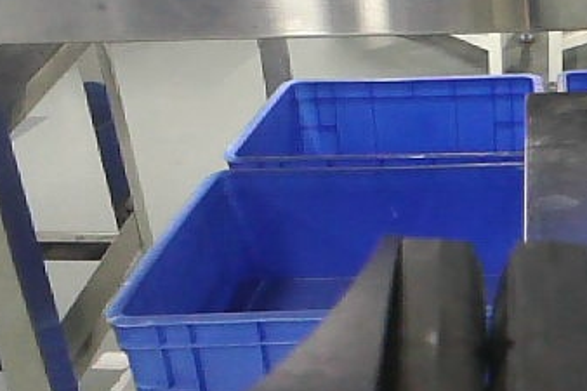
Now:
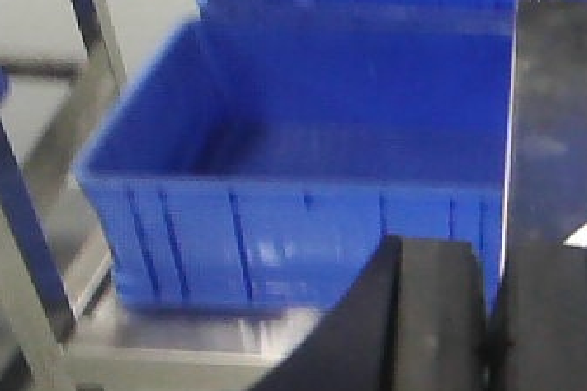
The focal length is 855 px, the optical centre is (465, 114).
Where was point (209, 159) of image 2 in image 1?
[236, 310]
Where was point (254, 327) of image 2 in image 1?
out of view
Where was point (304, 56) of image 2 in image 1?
[329, 203]
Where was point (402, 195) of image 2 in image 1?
hidden
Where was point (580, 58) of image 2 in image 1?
out of view
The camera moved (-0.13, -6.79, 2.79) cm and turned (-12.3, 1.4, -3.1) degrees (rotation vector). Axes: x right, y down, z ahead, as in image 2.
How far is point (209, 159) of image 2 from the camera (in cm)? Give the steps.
In image 1: (236, 310)
Lens distortion: small
Without the rotation = (236, 310) rotated by (12.3, -1.4, 3.1) degrees = (214, 111)
Parallax in y = 111 - 159 = -48 px
Pixels from centre = 111 - 114 = -3 px
Depth = (focal length * move down - pixels from centre * move ahead) / parallax = (855 * (-6.79) - (-3) * 2.79) / (-48) = (-5805.45 - (-8.37)) / (-48) = -5797.08 / (-48) = 120.8 cm
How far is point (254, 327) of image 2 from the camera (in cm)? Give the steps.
In image 1: out of view, so can't triangulate
Estimated depth: about 92.4 cm
